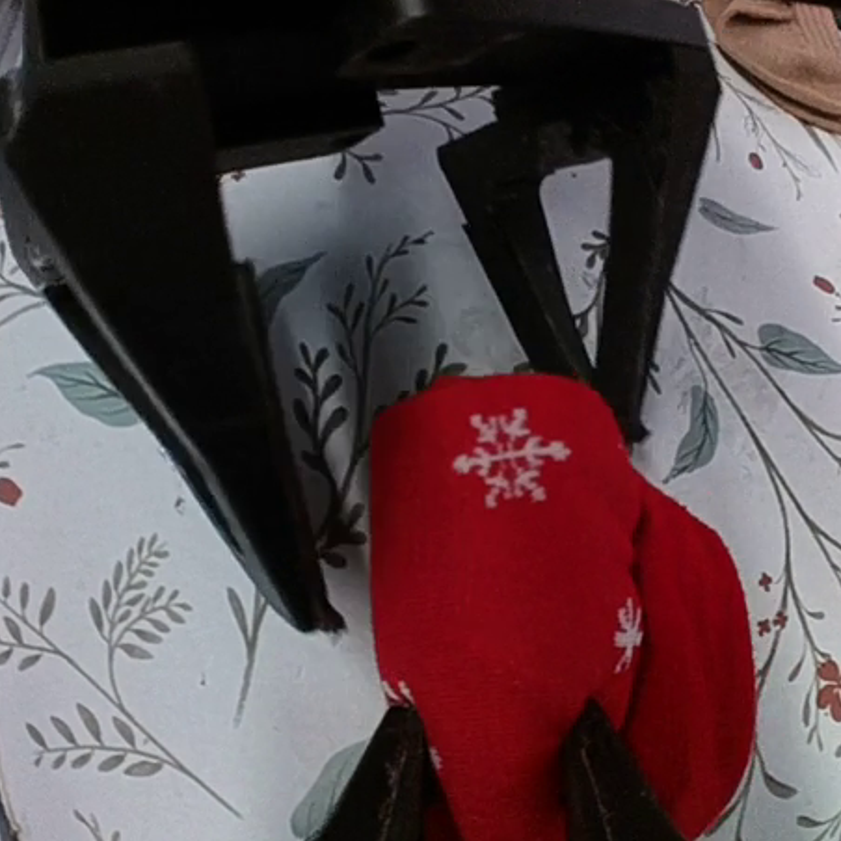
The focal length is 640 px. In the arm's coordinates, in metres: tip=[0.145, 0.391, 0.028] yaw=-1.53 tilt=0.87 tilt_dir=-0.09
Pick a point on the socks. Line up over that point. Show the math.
Socks: at (521, 555)
Spot straight below the gripper: (479, 717)
Error right in the image ≈ 0.002 m
Error up in the image ≈ 0.026 m
Image right, in the arm's axes = (cos(yaw), sin(yaw)) = (cos(-1.53), sin(-1.53)) = (0.041, -0.999)
Image up, in the arm's axes = (-sin(yaw), cos(yaw)) = (0.999, 0.041)
Move = error right × image right + error up × image up = 0.002 × (0.041, -0.999) + 0.026 × (0.999, 0.041) = (0.026, -0.001) m
Goal = tip + move = (0.145, 0.391) + (0.026, -0.001) = (0.171, 0.390) m
Distance to move = √(0.026² + (-0.001)²) = 0.026 m
Already lined up (within 0.02 m)? 0.026 ≥ 0.02, so no
